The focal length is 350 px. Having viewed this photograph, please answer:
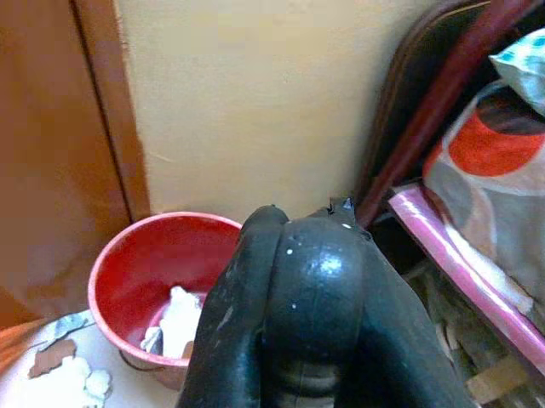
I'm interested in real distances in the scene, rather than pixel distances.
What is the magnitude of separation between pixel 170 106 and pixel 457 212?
0.504m

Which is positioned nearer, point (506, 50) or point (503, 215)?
point (506, 50)

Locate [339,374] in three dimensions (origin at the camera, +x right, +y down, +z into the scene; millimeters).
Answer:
(11, 31, 61)

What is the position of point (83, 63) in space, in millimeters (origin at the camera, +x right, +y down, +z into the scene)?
(-221, -158, 397)

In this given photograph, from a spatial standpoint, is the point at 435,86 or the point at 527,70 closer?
the point at 527,70

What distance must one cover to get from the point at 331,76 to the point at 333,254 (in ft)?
1.832

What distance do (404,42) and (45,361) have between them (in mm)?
911

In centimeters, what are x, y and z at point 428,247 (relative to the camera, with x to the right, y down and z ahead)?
(28.0, 8.8, 62.7)

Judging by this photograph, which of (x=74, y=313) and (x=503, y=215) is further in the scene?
(x=74, y=313)

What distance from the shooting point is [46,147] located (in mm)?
452

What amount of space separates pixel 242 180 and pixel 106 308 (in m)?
0.323

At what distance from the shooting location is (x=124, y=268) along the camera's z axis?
0.640 meters

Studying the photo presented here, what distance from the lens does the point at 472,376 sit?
715 millimetres

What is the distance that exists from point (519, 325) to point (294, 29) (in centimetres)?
55.9

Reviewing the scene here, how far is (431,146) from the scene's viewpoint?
630mm

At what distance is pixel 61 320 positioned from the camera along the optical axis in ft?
2.500

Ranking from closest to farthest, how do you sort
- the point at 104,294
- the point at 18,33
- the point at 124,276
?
the point at 18,33 → the point at 104,294 → the point at 124,276

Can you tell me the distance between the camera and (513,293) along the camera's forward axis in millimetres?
543

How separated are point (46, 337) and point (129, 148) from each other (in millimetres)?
525

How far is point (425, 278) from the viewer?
777mm

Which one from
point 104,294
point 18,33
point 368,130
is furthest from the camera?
point 368,130

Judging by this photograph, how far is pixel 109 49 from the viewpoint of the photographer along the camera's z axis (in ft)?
1.292

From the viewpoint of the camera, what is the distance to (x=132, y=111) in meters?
0.464
